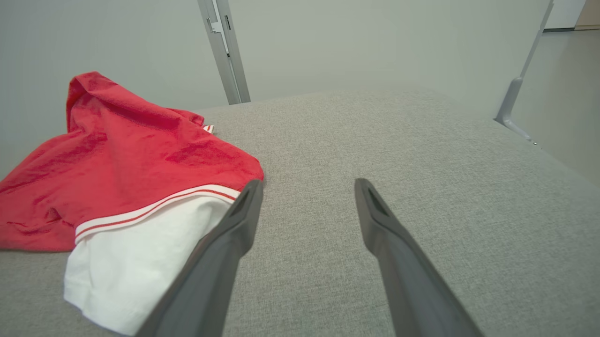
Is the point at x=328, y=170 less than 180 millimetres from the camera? no
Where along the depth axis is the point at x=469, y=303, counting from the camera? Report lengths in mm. 154 millimetres
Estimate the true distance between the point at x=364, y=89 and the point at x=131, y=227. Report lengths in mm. 421 millimetres
